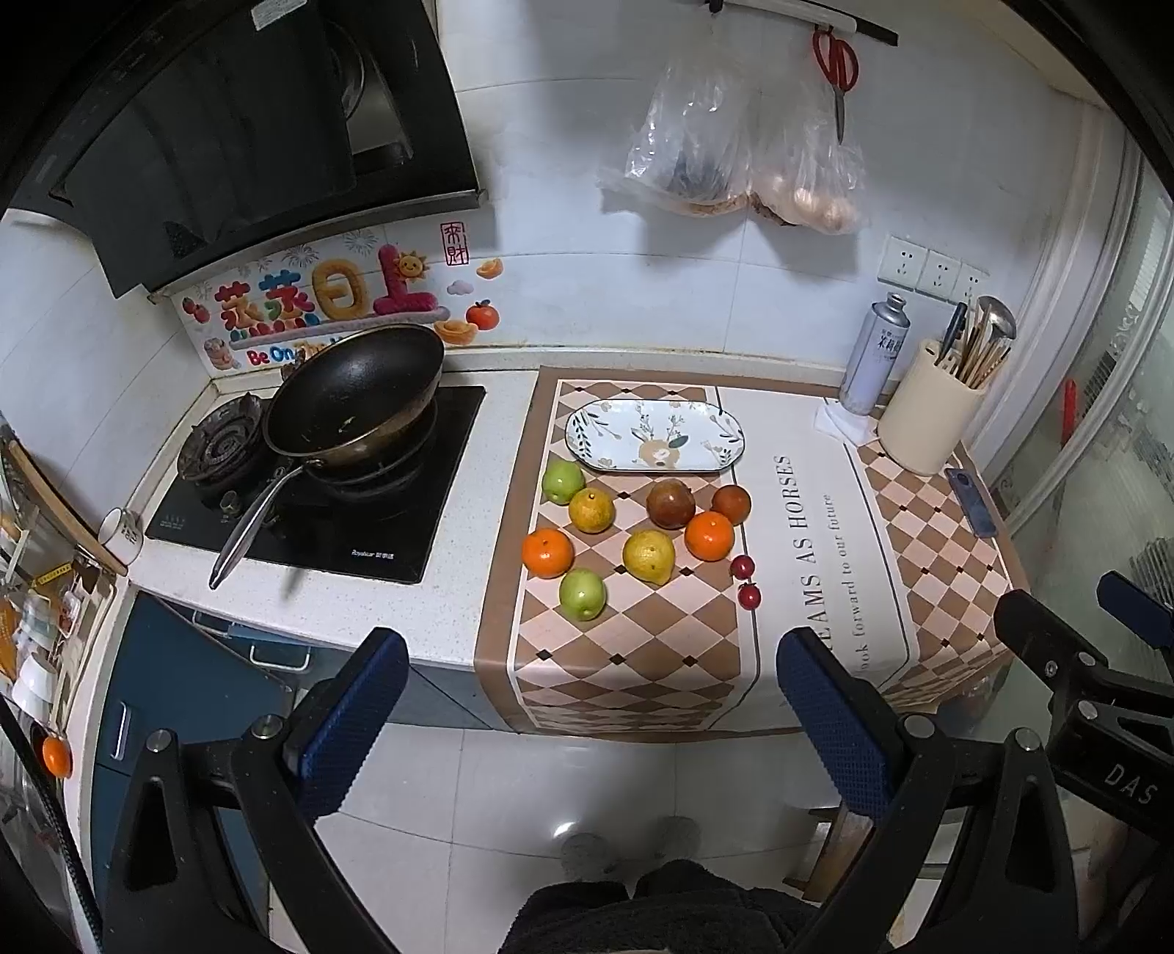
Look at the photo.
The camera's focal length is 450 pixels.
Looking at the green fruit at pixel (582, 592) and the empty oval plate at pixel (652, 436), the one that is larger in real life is the empty oval plate.
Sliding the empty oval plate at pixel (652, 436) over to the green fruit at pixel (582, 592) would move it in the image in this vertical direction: down.
